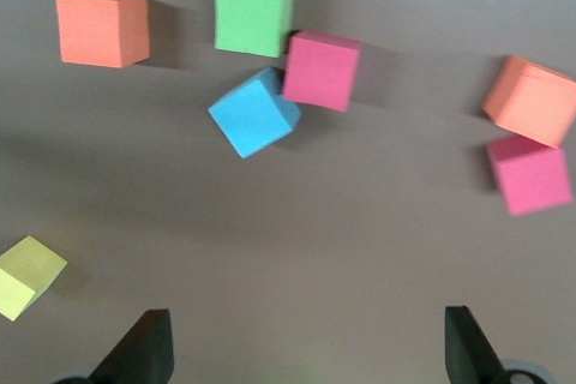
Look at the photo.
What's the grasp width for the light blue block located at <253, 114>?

67 millimeters.

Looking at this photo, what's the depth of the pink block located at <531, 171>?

442 millimeters.

